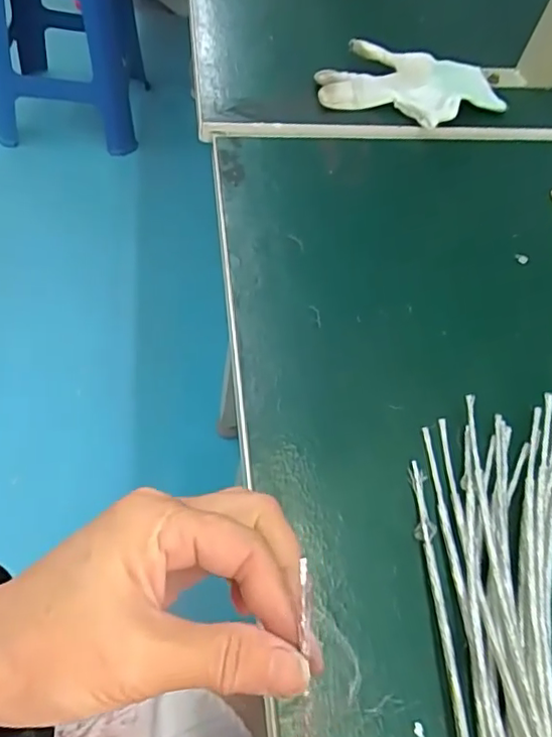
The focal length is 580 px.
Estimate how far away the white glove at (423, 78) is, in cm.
52.1
